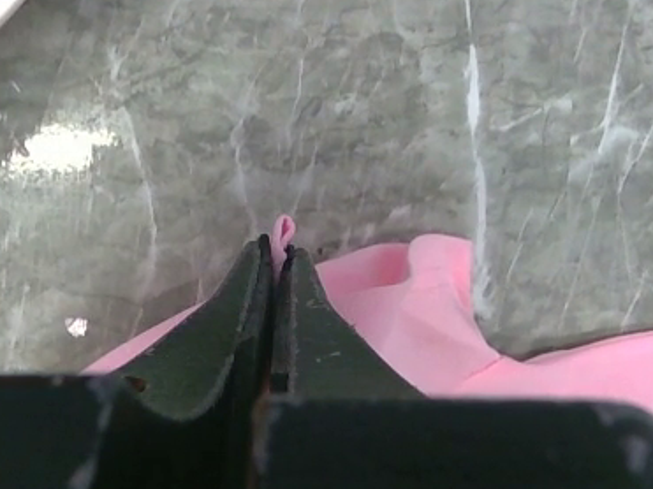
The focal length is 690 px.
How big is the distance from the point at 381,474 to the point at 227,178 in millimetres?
211

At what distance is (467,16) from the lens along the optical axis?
253 millimetres

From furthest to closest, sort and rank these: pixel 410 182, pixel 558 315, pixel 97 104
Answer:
pixel 558 315
pixel 410 182
pixel 97 104

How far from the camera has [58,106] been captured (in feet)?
0.72

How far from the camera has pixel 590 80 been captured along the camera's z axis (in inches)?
10.63

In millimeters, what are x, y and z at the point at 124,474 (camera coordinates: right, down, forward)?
(-12, 14, 43)

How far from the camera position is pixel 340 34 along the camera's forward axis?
242 mm

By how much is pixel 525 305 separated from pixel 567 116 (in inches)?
2.97

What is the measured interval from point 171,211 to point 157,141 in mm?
24

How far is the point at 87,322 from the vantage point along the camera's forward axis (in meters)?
0.23

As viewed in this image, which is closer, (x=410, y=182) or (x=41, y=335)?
(x=41, y=335)

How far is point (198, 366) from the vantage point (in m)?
0.08

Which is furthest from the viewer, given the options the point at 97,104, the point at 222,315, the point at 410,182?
the point at 410,182

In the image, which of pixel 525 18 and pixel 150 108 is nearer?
pixel 150 108

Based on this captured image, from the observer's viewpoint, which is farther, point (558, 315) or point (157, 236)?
point (558, 315)

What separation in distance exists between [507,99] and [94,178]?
155 mm

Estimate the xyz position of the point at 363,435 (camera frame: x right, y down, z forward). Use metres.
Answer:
(0.002, 0.009, 0.033)

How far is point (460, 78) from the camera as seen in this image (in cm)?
25.6

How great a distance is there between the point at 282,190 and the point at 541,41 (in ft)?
0.39

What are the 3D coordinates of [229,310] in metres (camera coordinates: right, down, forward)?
(-0.015, 0.010, 0.105)

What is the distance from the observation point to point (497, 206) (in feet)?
0.87

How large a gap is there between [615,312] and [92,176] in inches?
8.22

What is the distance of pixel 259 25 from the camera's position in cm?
23.4
